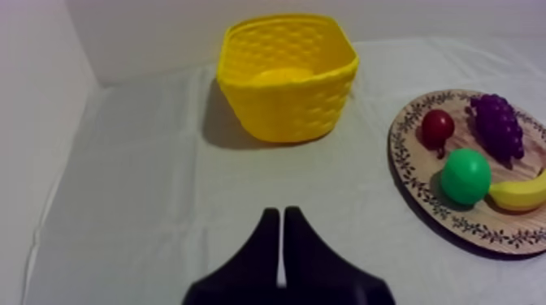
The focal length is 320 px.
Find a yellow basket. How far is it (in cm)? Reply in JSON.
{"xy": [288, 63], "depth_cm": 58.4}
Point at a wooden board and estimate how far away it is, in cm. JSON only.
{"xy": [507, 232], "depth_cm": 29.3}
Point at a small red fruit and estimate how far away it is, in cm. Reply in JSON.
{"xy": [436, 125], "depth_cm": 39.2}
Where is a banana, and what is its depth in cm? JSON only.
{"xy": [518, 196], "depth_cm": 29.9}
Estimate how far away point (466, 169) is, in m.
0.311
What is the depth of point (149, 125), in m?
0.524
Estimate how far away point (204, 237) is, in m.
0.356
